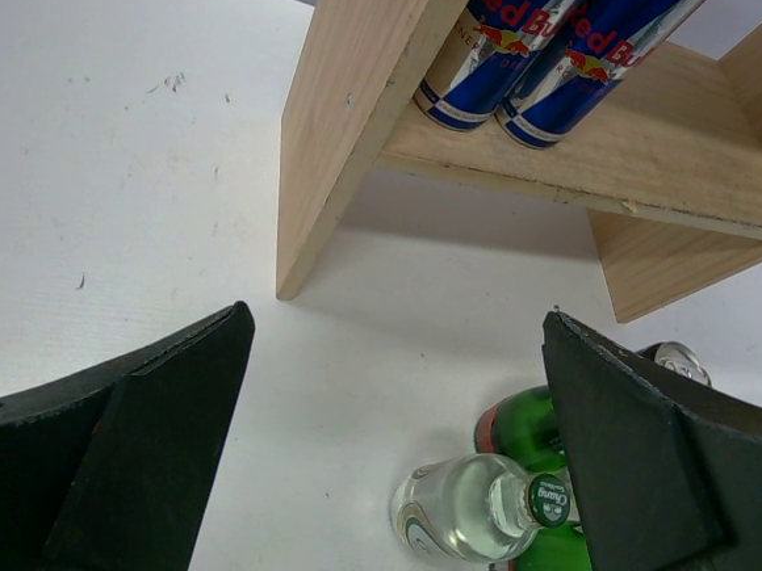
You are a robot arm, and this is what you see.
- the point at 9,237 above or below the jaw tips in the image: Above
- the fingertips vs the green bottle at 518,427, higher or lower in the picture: Higher
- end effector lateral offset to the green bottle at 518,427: Right 8.3 cm
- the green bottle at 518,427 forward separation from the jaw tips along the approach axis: 7.0 cm
